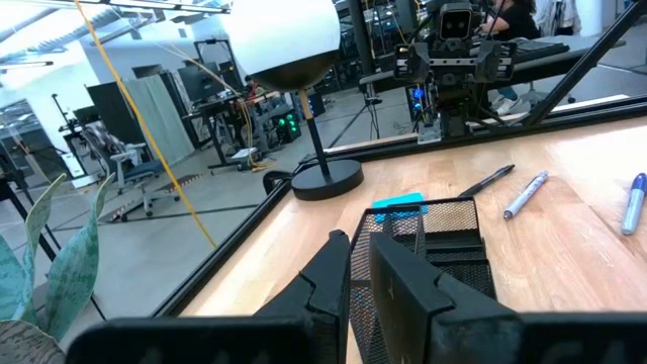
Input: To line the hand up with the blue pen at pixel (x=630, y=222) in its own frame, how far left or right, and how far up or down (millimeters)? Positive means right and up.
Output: (+306, -97)
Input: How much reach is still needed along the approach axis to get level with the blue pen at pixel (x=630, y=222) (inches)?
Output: 8
